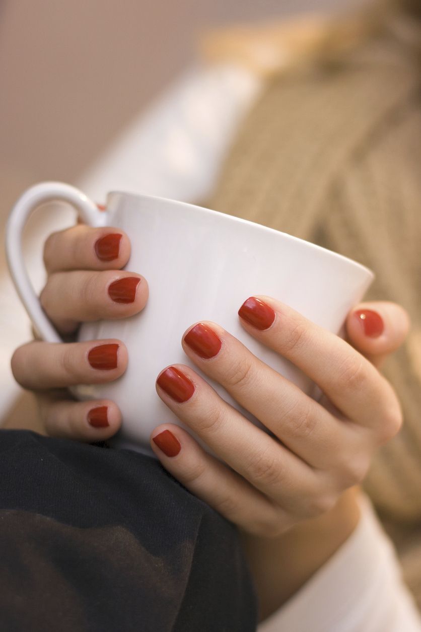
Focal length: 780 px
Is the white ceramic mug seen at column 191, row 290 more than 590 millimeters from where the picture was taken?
No.
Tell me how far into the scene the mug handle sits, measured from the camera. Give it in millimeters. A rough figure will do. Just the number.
293
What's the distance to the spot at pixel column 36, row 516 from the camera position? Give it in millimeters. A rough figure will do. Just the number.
250
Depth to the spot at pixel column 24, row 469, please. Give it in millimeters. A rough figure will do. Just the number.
263
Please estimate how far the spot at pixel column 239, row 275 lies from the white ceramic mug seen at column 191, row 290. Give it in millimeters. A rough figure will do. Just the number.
17
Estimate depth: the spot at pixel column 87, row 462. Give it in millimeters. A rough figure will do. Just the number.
281
